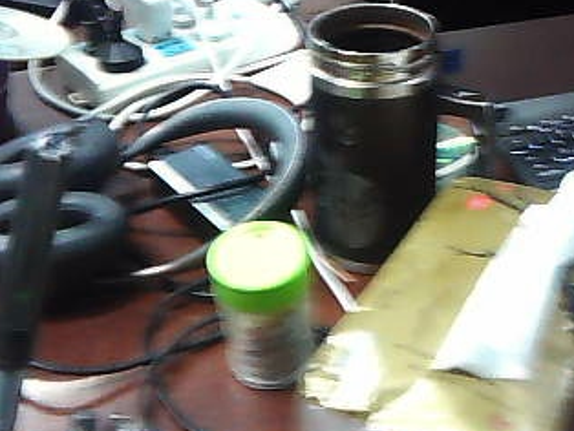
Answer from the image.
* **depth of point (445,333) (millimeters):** 356
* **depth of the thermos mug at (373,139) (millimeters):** 477
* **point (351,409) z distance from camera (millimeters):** 338
